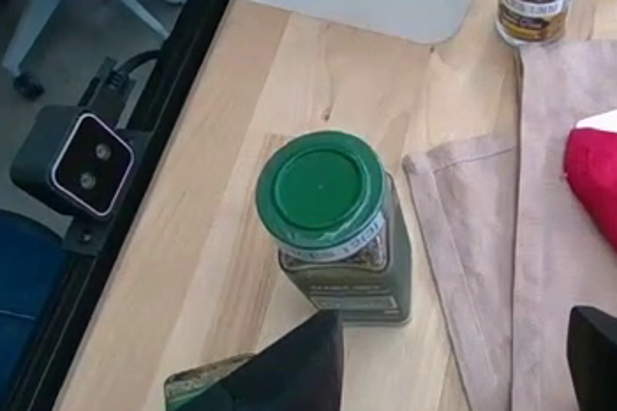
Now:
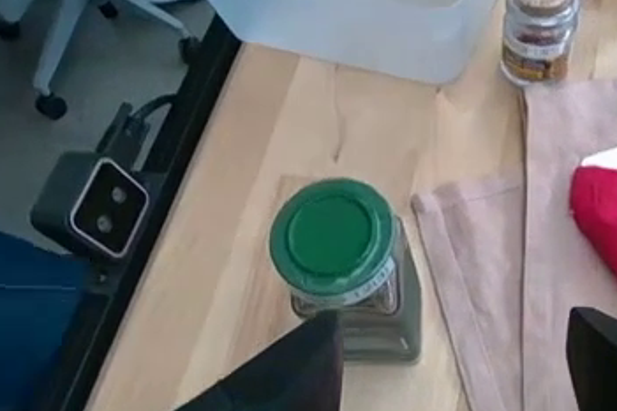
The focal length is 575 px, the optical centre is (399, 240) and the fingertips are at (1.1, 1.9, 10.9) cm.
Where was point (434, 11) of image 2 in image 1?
out of view
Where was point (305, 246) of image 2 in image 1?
[292, 199]
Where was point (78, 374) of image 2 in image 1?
[57, 346]
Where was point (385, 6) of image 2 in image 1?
out of view
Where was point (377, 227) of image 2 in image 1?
[367, 181]
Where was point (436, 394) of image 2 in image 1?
[425, 354]
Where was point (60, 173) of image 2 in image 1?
[40, 129]
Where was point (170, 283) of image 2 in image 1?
[155, 246]
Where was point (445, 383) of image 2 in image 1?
[434, 343]
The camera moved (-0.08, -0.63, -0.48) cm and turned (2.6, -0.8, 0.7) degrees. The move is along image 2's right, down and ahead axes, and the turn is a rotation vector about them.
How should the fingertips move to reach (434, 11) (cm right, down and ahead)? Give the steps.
In image 1: out of view, so can't triangulate
Depth by eye: about 30.2 cm
Right of the camera = (x - centre x) * depth / focal length = (434 - 399) * 30.2 / 575 = 1.8 cm
Down from the camera = (y - centre y) * depth / focal length = (11 - 240) * 30.2 / 575 = -12.0 cm
From the fingertips = (right, down, depth) - fingertips = (1.8, -12.0, 30.2) - (1.1, 1.9, 10.9) = (0.7, -13.9, 19.3) cm
Between the fingers? no
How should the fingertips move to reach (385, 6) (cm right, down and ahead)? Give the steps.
In image 1: out of view, so can't triangulate
Depth by eye: about 31.5 cm
Right of the camera = (x - centre x) * depth / focal length = (385 - 399) * 31.5 / 575 = -0.8 cm
Down from the camera = (y - centre y) * depth / focal length = (6 - 240) * 31.5 / 575 = -12.8 cm
From the fingertips = (right, down, depth) - fingertips = (-0.8, -12.8, 31.5) - (1.1, 1.9, 10.9) = (-1.9, -14.7, 20.6) cm
Between the fingers? no
